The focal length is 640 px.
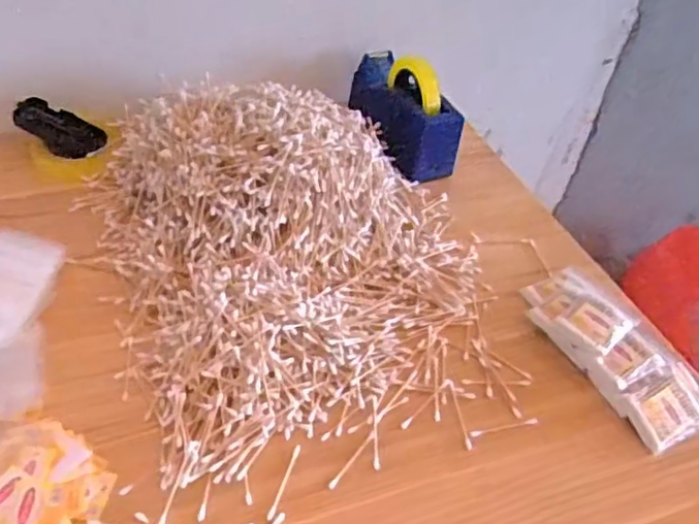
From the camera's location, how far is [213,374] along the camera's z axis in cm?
60.6

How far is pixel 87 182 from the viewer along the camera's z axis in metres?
0.848

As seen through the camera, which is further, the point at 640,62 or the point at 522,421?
the point at 640,62

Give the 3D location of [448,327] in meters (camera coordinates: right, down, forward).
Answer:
(0.110, 0.073, 0.719)

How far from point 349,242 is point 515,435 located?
0.918ft

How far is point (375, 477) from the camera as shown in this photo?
1.929 ft

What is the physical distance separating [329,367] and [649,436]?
319 mm

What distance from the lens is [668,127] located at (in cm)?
132.4

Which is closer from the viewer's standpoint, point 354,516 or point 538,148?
point 354,516

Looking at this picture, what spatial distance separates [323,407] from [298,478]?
0.072m

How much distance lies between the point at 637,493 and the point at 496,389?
6.22 inches

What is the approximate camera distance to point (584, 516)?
0.596m

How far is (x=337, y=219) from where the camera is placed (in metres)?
0.751

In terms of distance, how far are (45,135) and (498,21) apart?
2.500 ft

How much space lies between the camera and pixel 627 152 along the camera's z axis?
1.345 metres

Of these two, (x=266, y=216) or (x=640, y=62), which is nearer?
(x=266, y=216)

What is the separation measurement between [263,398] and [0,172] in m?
0.513

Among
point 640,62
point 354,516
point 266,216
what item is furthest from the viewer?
point 640,62

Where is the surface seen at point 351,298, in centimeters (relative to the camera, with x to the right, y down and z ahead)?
(0.2, 4.1, 72.1)

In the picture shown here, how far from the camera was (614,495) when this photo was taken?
60.9 centimetres

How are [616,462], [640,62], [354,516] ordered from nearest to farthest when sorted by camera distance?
1. [354,516]
2. [616,462]
3. [640,62]

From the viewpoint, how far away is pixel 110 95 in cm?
91.9

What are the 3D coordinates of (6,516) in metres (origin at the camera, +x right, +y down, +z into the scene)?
(-0.280, 0.208, 0.521)
